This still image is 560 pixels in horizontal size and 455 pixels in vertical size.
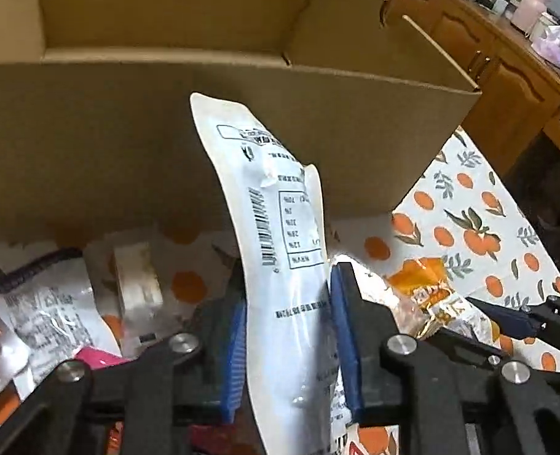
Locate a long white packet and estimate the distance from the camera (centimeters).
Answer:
(283, 257), 11.4 centimeters

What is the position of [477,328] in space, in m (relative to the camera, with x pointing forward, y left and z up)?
(0.214, -0.125, -0.069)

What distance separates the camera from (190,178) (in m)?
0.183

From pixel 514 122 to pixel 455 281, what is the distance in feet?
4.006

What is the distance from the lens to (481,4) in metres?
1.335

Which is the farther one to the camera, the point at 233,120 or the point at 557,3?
the point at 557,3

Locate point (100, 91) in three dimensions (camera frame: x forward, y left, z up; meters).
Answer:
(0.122, 0.067, 0.048)

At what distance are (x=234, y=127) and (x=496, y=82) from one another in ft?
4.778

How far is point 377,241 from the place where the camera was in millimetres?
269

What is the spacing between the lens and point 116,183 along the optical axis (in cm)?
16.9

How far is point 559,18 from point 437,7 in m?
0.616

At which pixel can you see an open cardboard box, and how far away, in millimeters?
(153, 141), 153 millimeters

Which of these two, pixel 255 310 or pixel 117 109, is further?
pixel 117 109

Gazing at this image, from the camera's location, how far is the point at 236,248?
0.233 metres

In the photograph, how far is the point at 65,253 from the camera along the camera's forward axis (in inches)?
7.40

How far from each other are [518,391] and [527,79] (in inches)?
55.99

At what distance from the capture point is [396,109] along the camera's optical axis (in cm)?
18.1

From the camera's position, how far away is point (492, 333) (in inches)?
8.52

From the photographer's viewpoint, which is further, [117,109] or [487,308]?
[487,308]
